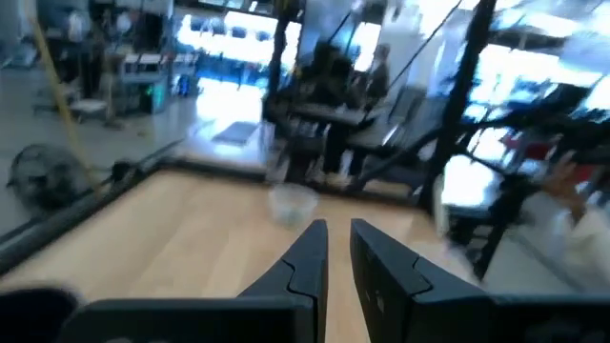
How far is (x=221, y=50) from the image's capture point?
14.853ft

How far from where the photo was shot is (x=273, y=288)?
61 millimetres

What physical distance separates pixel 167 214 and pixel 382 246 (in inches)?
24.38

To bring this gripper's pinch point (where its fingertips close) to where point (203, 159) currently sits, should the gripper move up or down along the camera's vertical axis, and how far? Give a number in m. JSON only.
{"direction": "up", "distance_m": 0.064}

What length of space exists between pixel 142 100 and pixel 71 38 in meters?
1.056

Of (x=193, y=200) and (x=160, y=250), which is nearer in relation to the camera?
(x=160, y=250)

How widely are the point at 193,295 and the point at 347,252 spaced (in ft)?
0.965

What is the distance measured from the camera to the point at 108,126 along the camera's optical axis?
4.157 m

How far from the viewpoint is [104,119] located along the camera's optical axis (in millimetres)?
4204

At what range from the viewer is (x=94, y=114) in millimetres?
4116

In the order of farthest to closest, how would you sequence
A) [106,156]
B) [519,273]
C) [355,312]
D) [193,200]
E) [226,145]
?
[226,145] > [106,156] > [519,273] > [193,200] > [355,312]

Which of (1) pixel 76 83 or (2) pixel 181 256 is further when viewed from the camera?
(1) pixel 76 83

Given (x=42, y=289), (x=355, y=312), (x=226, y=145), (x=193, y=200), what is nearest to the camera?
(x=42, y=289)

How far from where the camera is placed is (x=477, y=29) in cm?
66.5

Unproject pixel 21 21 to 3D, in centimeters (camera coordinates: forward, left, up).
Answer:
(433.2, 404.5, 216.9)

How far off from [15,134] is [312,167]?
3.948 metres

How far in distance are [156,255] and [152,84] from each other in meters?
4.692

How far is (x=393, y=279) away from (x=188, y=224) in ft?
1.958

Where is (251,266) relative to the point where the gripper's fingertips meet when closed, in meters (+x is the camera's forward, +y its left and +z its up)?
(0.405, 0.104, -0.134)

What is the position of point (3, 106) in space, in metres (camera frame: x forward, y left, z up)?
(3.948, 3.927, 0.885)

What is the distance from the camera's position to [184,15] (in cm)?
438.0

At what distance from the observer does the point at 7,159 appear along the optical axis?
265.8 centimetres

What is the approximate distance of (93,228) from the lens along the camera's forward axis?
1.763 ft

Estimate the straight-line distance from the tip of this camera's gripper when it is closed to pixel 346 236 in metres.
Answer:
0.570

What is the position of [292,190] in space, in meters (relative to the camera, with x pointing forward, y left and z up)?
(0.718, 0.036, -0.036)

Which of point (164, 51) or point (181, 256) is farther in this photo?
point (164, 51)

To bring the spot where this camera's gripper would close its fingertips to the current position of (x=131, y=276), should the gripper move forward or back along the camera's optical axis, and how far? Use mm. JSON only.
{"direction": "forward", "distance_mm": 336}
